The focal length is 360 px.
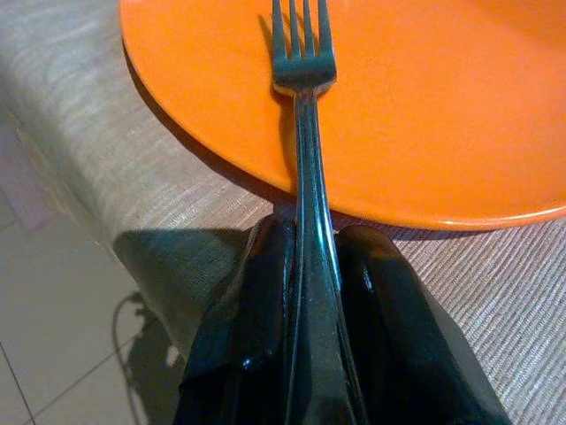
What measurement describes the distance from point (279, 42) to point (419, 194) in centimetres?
8.4

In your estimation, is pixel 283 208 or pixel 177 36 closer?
pixel 283 208

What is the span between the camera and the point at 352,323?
7.5 cm

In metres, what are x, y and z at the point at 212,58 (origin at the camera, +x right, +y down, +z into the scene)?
(-0.030, -0.061, 0.145)

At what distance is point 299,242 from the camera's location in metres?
0.09

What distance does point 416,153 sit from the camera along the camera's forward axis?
12.1 cm

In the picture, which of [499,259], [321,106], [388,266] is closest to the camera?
[388,266]

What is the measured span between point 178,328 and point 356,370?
66 mm

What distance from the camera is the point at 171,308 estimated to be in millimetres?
114

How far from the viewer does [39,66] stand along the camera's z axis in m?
0.17

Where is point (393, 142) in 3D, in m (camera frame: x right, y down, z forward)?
(0.036, -0.024, 0.123)

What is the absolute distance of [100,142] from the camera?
14.1 centimetres

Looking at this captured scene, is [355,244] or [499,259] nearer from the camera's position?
[355,244]

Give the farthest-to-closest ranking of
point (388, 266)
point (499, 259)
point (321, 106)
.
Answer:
point (321, 106) > point (499, 259) > point (388, 266)

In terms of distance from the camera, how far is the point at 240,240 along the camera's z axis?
0.371ft

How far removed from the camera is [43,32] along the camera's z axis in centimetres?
18.0

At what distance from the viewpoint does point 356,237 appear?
89mm

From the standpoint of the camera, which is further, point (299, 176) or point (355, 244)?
point (299, 176)

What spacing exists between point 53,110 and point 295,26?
11.1cm

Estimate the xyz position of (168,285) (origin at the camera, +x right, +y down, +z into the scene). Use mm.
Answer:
(-38, 24, 115)

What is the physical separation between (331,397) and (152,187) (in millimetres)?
93

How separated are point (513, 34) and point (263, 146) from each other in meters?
0.12
